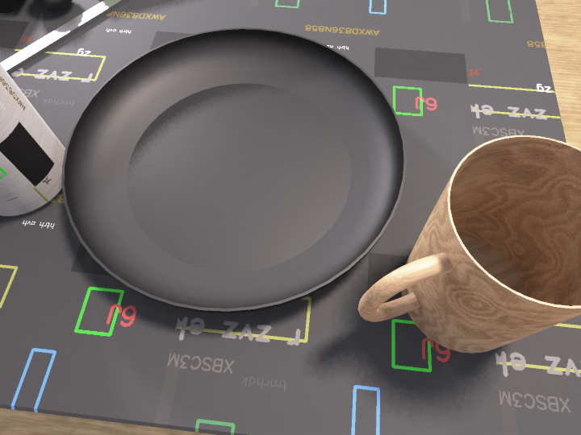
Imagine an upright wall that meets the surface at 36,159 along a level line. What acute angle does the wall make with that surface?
around 0°
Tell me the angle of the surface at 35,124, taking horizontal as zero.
around 90°
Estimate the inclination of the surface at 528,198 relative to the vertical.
around 2°
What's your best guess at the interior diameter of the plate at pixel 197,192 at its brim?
around 0.243 m
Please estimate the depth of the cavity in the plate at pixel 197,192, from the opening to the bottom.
around 0.029 m
